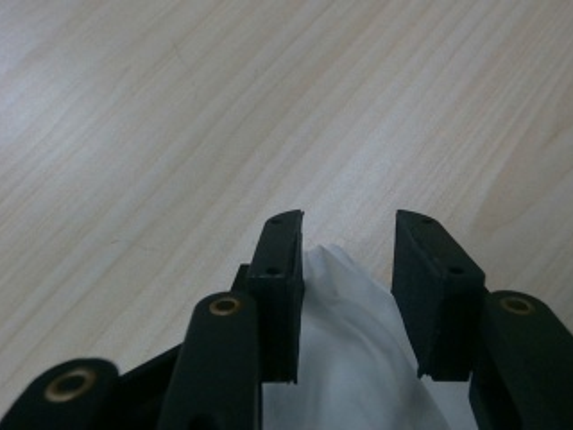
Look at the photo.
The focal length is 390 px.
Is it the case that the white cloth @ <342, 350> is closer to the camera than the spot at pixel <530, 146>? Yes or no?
Yes.
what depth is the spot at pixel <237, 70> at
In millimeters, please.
Approx. 184 millimeters.
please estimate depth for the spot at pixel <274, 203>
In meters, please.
Approx. 0.160 meters.
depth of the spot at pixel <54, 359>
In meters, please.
Approx. 0.158 meters.
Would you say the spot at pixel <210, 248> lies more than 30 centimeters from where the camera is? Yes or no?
No.
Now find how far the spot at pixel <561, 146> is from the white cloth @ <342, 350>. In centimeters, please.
Approx. 12.0 centimeters.
